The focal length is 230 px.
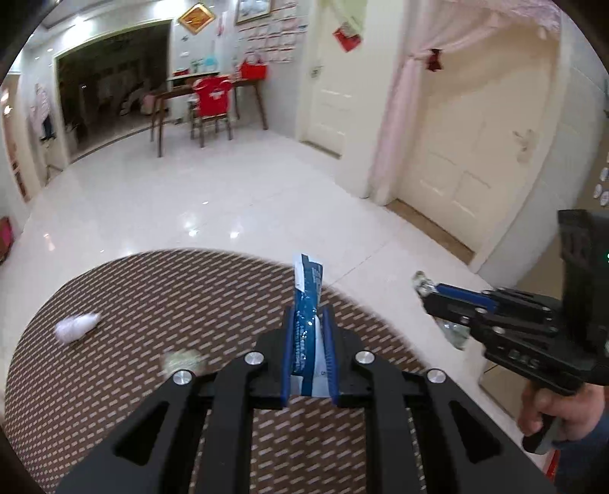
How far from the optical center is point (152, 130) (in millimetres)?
2353

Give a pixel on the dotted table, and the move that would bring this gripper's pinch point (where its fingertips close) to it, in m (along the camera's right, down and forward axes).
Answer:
(152, 303), offset (-0.150, 0.013, 0.060)

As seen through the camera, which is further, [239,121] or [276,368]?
[239,121]

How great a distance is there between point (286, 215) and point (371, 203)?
26.92 inches

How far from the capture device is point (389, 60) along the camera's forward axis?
1.006 metres

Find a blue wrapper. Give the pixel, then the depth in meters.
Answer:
(308, 303), 0.121 meters

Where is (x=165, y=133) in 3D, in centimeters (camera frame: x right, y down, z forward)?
(-206.1, -175.4, 263.0)

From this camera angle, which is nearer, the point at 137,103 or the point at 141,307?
the point at 141,307

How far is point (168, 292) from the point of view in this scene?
203 mm

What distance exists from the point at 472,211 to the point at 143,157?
3253 mm

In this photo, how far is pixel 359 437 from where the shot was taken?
135 millimetres

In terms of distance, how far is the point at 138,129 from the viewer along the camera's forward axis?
2828 mm

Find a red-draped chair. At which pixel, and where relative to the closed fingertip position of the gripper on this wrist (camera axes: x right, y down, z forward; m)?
[211, 103], offset (-0.998, -1.625, 1.817)

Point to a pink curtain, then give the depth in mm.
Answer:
(395, 126), 1255 mm

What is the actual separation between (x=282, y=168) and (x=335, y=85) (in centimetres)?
105.4

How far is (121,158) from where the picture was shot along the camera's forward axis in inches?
80.62

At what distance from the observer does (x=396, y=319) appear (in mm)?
1024

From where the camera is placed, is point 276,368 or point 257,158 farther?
point 257,158

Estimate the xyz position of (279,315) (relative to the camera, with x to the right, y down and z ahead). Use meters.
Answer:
(-0.025, 0.055, 0.207)

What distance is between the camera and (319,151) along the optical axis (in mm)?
2370

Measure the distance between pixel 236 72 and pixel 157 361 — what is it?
3.504 meters
